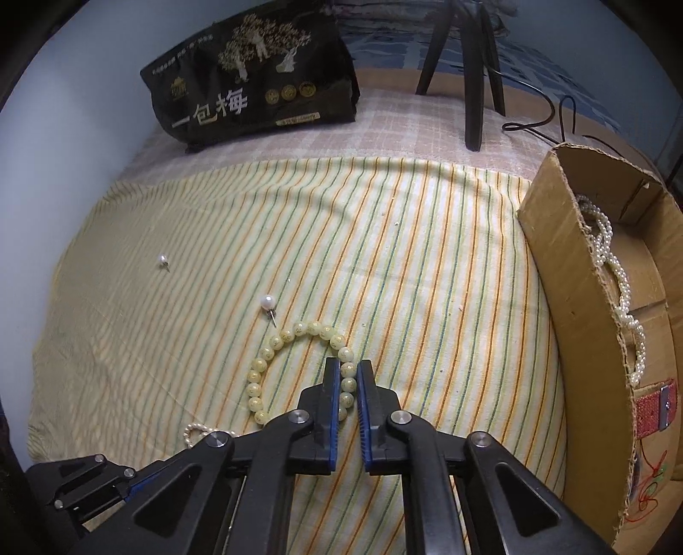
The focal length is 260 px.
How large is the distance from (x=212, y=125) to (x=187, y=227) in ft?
0.464

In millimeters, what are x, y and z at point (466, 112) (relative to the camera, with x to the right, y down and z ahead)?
(113, -170, 179)

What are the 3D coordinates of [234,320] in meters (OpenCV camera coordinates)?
(-0.066, 0.014, 0.150)

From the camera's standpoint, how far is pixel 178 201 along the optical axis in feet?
0.692

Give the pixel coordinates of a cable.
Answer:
[551,120]

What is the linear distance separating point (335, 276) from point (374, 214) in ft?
0.164

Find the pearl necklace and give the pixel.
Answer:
(194,431)

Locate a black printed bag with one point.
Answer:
[252,77]

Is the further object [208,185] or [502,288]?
[208,185]

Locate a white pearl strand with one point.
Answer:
[624,286]

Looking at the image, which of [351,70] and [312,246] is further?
[351,70]

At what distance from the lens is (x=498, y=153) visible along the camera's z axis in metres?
0.181

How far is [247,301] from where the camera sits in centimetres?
15.3

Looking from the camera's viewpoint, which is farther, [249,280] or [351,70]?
[351,70]

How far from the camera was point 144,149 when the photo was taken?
32.6cm

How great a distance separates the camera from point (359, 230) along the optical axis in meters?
0.159

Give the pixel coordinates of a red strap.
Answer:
[655, 406]

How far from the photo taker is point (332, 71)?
0.174 metres

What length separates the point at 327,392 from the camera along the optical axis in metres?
0.093

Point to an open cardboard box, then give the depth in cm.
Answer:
(568, 299), 9.2 cm

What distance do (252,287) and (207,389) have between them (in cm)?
7.0

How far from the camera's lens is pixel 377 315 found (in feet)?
0.447

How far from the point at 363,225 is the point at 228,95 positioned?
0.218 m
